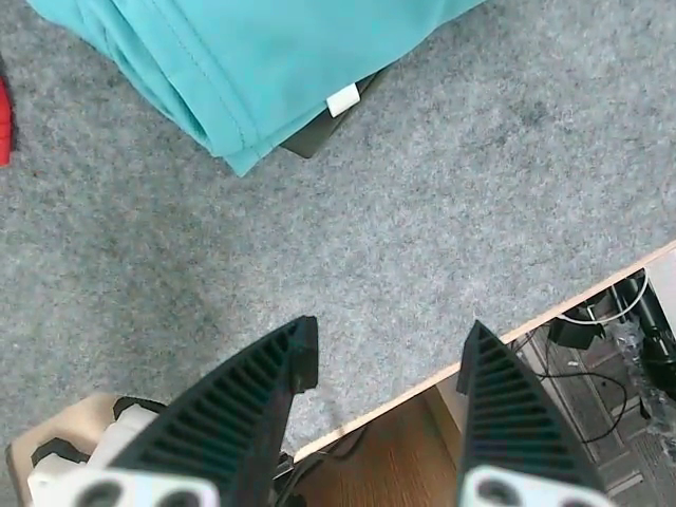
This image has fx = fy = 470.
How far is pixel x=42, y=44 from where the picture was taken, in cm? A rough figure will do.
Close to 21 cm.
what depth is pixel x=436, y=212 at
(Unit: cm) A rough figure will do.
That's 25 cm.
Compare pixel x=225, y=69 with pixel x=135, y=200: which one is closer to the camera?
That would be pixel x=225, y=69.
What is the distance between the camera and pixel x=18, y=464, in cm? A rough figure will do.
Around 26 cm.
Need depth of pixel x=508, y=279 from the camera. (Unit: cm) A rough figure will do.
26 cm.
Say the depth of pixel x=603, y=287. (Unit: cm) A rough figure will do.
I'd say 27 cm.
Next, the distance between pixel x=225, y=69 and pixel x=135, y=200. (Unit: cm) A rough figure will do.
Around 9 cm, point to point.
